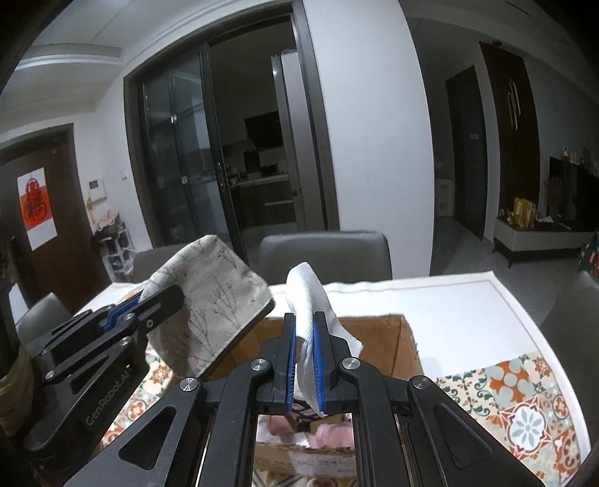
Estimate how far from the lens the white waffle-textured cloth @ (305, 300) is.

126 millimetres.

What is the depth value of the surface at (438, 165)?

2736 millimetres.

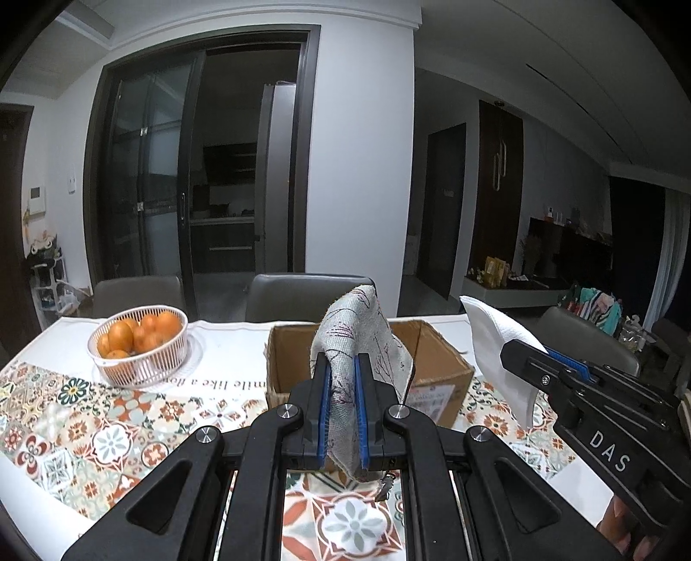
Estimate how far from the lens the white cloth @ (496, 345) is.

150 millimetres.

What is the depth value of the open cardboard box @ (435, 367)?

358 millimetres.

